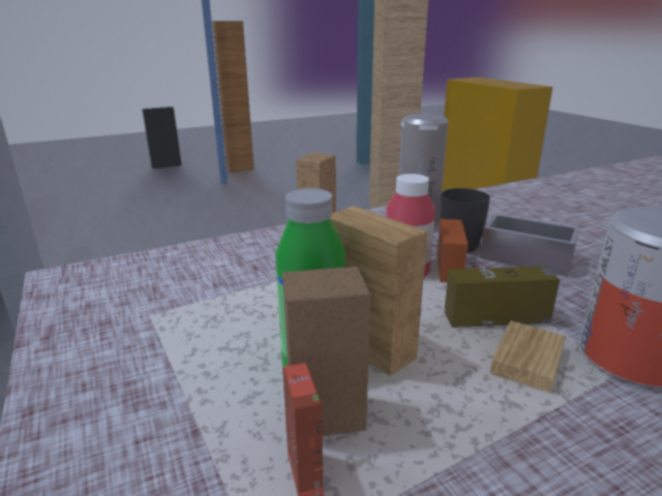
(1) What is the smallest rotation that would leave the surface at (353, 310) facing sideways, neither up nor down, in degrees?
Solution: approx. 0 degrees
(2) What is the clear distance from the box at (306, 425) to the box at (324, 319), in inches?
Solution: approx. 0.4 inches
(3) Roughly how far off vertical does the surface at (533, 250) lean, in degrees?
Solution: approx. 0 degrees
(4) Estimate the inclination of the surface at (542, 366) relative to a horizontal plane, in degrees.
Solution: approx. 0 degrees
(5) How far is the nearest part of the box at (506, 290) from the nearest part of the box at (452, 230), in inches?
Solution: approx. 1.9 inches
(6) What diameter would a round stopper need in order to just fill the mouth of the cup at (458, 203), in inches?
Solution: approx. 2.0 inches
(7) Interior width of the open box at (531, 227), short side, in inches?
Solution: approx. 1.5 inches
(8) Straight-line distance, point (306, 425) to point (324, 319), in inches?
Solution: approx. 2.2 inches
